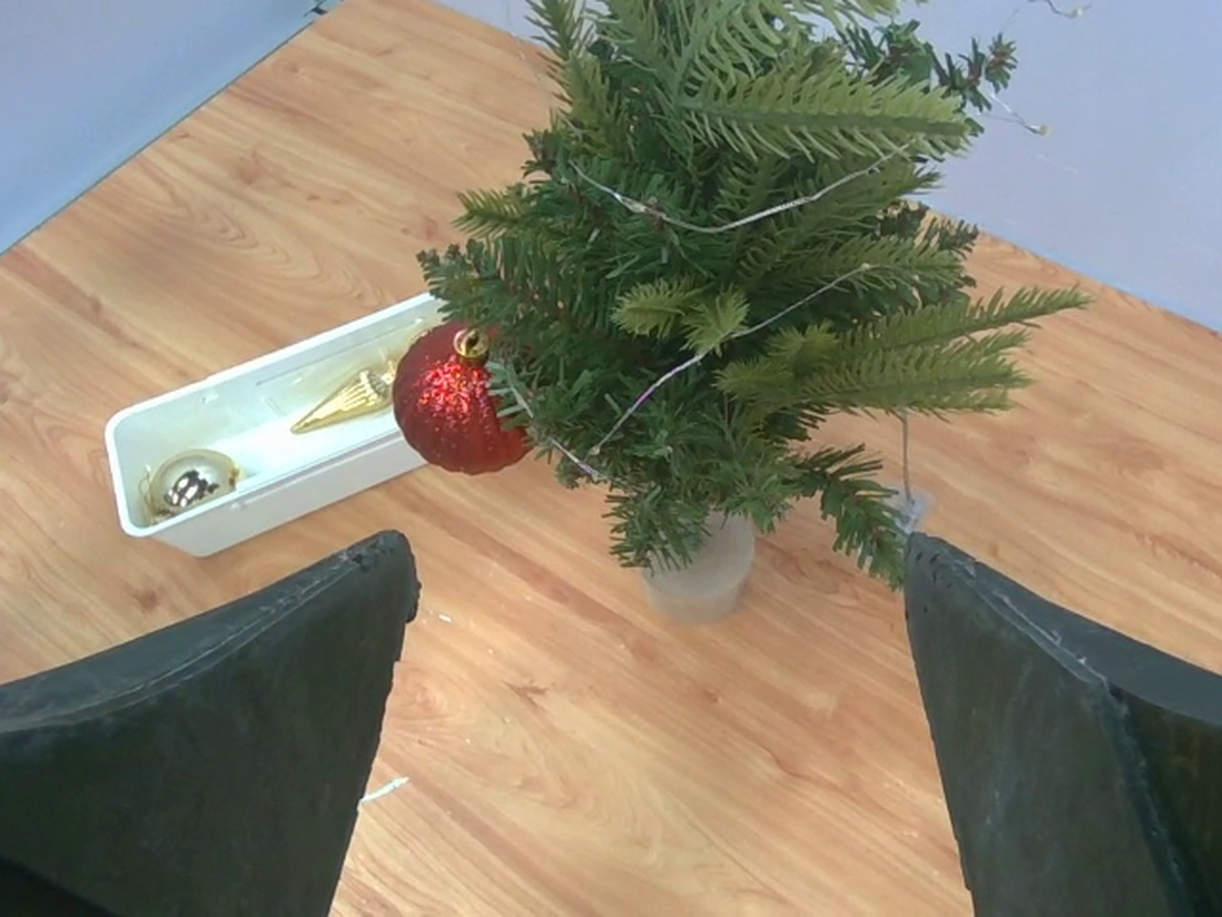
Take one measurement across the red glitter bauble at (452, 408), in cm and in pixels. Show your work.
Actual size: about 5.3 cm
Edge pixels: (420, 337), (481, 473)
Apparent size = sqrt((481 - 420)^2 + (473 - 337)^2) = 149 px
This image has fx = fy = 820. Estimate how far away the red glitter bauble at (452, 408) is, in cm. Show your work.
Distance = focal length * actual size / apparent size = 820 * 5.3 / 149 = 29.2 cm
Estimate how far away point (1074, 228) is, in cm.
63.1
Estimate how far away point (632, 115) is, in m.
0.24
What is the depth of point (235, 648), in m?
0.09
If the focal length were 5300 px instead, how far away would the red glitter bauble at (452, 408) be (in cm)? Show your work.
Distance = focal length * actual size / apparent size = 5300 * 5.3 / 149 = 188.5 cm
